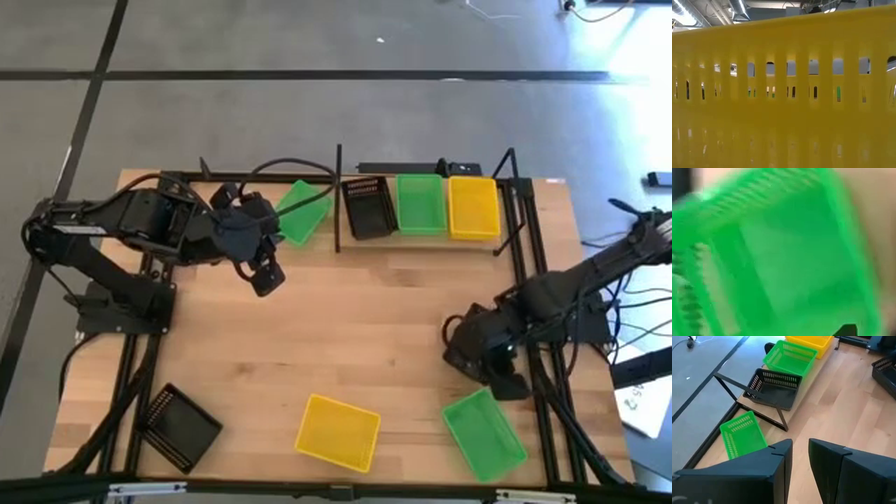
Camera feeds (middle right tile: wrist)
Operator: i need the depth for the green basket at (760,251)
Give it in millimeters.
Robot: Around 276 millimeters.
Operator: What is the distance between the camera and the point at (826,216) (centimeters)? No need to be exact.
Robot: Looks like 24 centimeters.
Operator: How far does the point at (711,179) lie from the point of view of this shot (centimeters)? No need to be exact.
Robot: I'd estimate 30 centimeters.
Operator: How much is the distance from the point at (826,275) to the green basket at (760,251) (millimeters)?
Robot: It comes to 58 millimeters.
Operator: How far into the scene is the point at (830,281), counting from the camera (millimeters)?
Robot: The point at (830,281) sits about 246 millimeters away.
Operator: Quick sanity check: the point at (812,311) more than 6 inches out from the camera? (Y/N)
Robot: Y.
